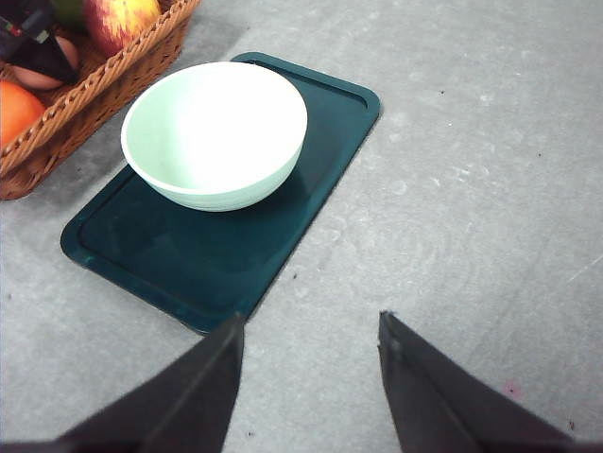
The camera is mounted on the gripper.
Query: The surface at (310,388) vs the surface at (119,135), which is nearer the lens?
Result: The closer one is the surface at (310,388).
Query: how far away is the surface at (431,124) from the camera in this shot
Report lengths in cm.
Result: Depth: 39.0 centimetres.
Query: camera distance: the surface at (229,393) less than the surface at (474,225)? Reply YES or NO.
Result: YES
Query: What's the camera's distance to the surface at (237,89) in cm?
Result: Around 35.2 centimetres.
